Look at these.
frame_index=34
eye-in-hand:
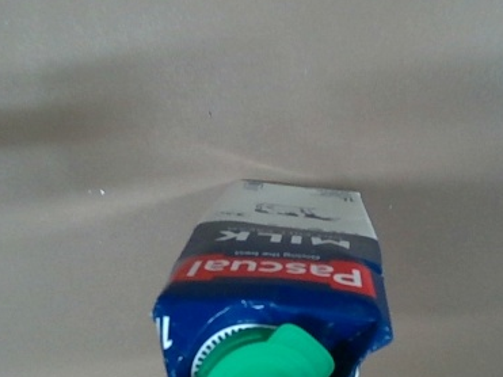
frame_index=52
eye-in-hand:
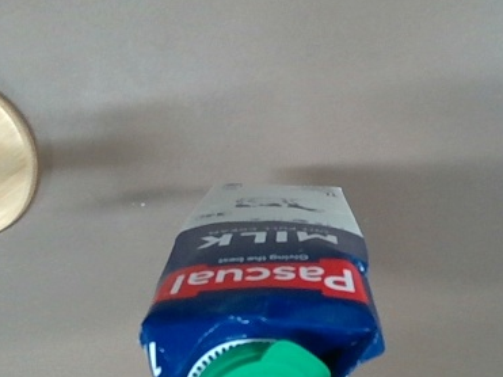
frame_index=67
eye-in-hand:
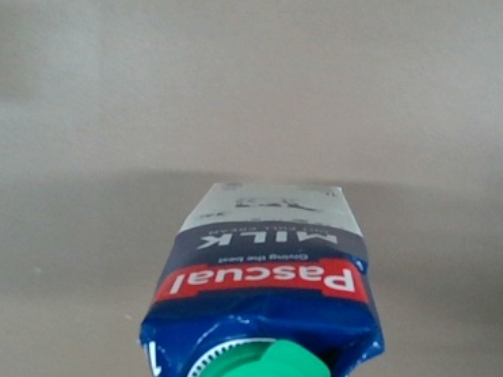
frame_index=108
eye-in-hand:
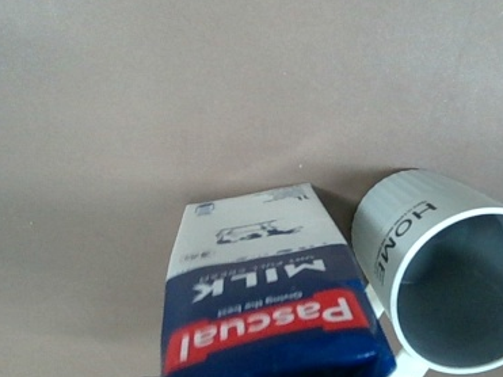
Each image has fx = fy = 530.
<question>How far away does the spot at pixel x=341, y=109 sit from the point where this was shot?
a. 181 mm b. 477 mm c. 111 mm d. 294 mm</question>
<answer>d</answer>
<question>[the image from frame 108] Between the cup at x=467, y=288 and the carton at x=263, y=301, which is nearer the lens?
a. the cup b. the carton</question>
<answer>b</answer>
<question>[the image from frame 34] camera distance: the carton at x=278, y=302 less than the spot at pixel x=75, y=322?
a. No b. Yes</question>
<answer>b</answer>
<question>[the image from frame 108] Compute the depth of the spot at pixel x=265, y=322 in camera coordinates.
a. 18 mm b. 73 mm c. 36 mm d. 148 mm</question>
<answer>d</answer>
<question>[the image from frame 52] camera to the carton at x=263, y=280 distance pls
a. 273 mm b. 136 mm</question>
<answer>b</answer>
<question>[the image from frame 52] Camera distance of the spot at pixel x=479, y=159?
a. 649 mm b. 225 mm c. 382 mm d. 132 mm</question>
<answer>c</answer>
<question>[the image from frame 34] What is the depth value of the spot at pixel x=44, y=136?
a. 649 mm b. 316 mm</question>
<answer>b</answer>
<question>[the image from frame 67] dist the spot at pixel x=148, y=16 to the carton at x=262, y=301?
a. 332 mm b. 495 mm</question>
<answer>a</answer>
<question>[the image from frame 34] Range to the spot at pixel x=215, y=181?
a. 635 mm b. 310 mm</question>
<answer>b</answer>
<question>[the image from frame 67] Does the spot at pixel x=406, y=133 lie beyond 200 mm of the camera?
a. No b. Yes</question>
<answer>b</answer>
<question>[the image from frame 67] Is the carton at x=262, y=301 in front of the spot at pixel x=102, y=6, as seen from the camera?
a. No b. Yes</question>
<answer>b</answer>
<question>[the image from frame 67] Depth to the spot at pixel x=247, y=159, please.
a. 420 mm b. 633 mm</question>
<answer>a</answer>
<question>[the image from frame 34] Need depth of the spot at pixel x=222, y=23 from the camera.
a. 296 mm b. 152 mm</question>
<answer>a</answer>
